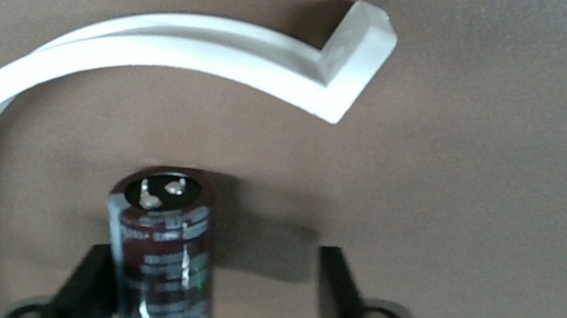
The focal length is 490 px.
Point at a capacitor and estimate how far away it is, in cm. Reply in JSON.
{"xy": [159, 207], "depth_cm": 13.1}
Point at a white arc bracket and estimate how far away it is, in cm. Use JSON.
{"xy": [323, 80], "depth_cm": 11.7}
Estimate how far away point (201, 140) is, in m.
0.15
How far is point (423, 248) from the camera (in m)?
0.16
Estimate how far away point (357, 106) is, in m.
0.14
